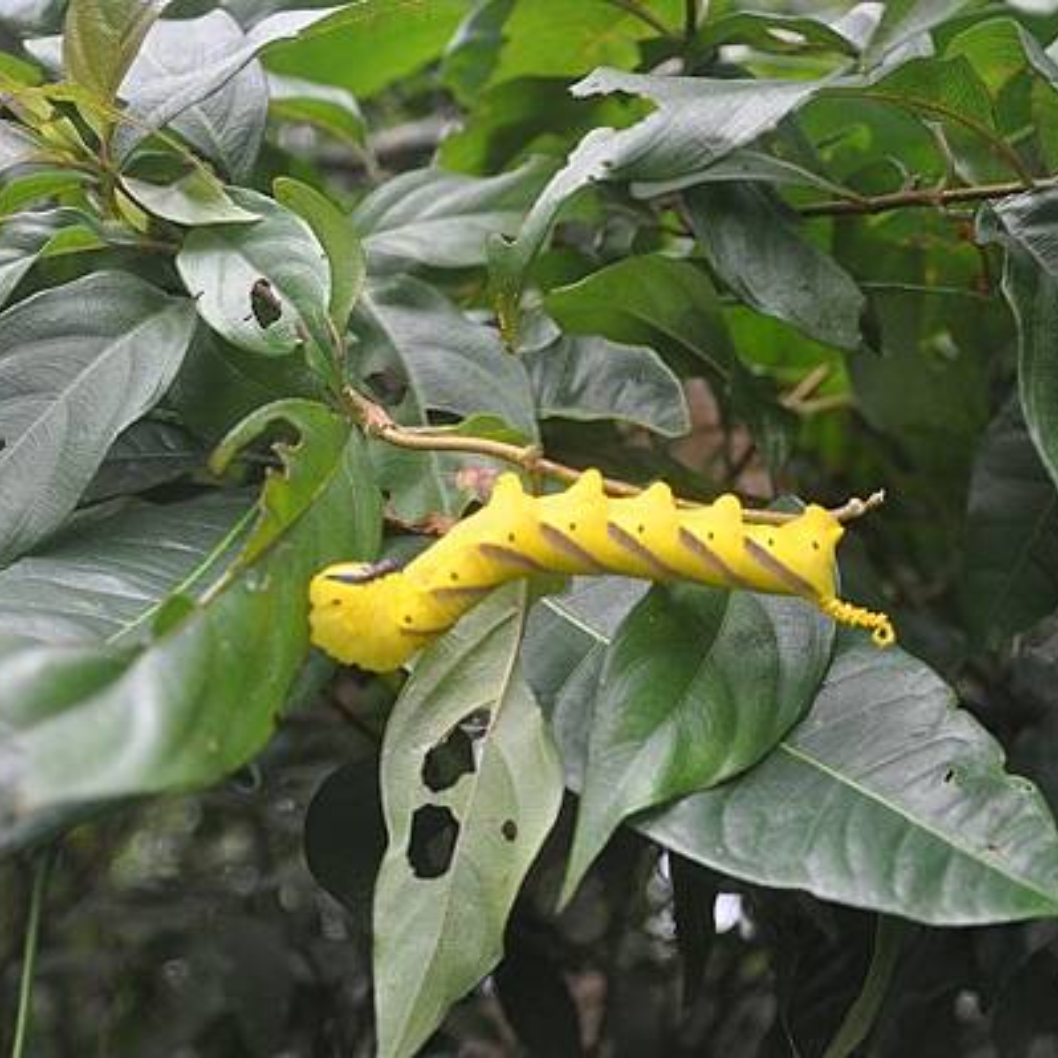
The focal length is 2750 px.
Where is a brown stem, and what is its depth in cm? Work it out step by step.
Location: (539, 460)
Edges: (359, 422), (873, 507)
Apparent span = √((873 - 359)² + (507 - 422)²) = 521 px
Real span ≈ 9.6 cm
Distance = focal length · real span / apparent span = 2750 · 9.6 / 521 = 50.7 cm
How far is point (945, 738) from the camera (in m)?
0.478
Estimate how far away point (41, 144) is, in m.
0.527
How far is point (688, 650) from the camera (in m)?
0.493
